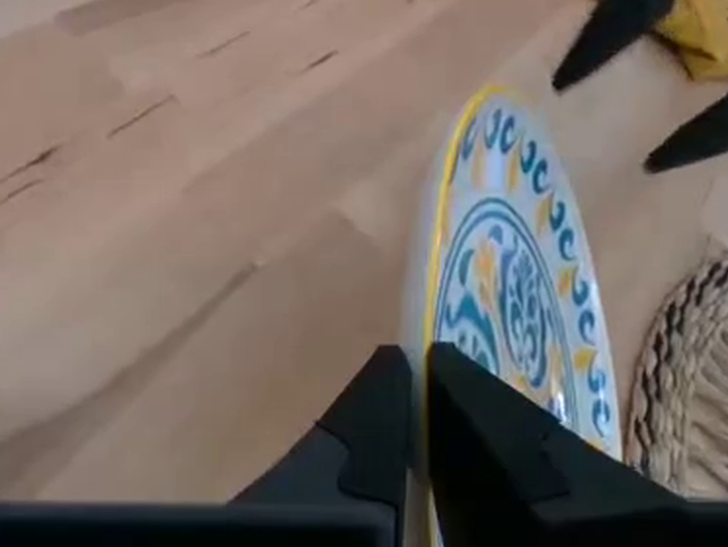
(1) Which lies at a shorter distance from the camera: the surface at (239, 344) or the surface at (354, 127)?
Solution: surface at (239, 344)
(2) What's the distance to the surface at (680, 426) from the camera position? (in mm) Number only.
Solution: 296
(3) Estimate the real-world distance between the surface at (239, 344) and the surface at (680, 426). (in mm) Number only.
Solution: 209
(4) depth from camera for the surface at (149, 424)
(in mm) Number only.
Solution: 204
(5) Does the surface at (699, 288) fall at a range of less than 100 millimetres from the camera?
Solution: No
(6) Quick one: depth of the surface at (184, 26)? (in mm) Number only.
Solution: 273
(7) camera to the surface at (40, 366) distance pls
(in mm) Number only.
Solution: 197
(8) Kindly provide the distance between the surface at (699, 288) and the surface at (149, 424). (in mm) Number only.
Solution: 289
